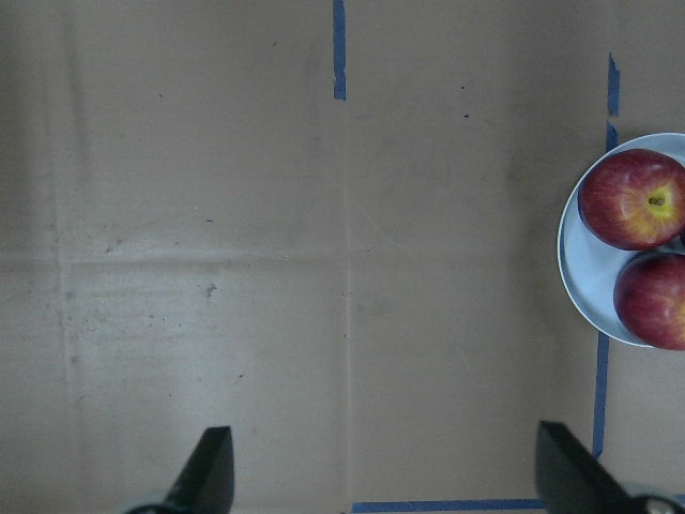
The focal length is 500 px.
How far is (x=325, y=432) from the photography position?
45.3cm

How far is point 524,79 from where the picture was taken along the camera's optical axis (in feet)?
1.38

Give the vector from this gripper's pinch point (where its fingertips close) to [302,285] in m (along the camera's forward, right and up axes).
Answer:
(0.277, -0.049, 0.034)

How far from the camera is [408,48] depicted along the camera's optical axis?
417 millimetres

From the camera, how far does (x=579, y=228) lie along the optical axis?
16.80 inches

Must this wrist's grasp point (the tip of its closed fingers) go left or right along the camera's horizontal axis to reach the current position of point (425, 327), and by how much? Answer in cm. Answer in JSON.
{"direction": "right", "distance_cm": 6.1}

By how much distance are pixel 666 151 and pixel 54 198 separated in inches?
20.59

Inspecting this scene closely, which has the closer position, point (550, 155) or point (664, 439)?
point (550, 155)

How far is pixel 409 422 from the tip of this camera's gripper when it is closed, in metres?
0.31

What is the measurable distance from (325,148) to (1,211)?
11.18 inches

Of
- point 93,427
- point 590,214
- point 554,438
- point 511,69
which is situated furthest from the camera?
point 93,427

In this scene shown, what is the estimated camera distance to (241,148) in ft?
1.39

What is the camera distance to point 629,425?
456mm

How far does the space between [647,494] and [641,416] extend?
7.7 cm

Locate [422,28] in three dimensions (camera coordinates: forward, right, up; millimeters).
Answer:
(415, 65, 193)

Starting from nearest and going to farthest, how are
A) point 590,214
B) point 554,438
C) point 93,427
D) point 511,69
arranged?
1. point 554,438
2. point 590,214
3. point 511,69
4. point 93,427

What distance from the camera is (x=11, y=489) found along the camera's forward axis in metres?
0.45

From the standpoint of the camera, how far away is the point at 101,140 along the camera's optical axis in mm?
420

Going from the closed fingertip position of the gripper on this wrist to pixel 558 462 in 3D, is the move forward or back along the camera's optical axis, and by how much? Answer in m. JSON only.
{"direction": "back", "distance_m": 0.030}

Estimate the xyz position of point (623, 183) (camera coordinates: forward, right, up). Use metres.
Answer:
(0.366, 0.206, 0.055)

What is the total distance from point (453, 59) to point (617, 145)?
6.31 inches

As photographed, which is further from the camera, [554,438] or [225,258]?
[225,258]

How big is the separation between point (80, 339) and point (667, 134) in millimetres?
532

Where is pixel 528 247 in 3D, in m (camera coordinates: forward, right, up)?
(0.437, 0.162, 0.010)

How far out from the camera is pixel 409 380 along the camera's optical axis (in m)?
0.45

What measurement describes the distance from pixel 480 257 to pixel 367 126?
0.15 m
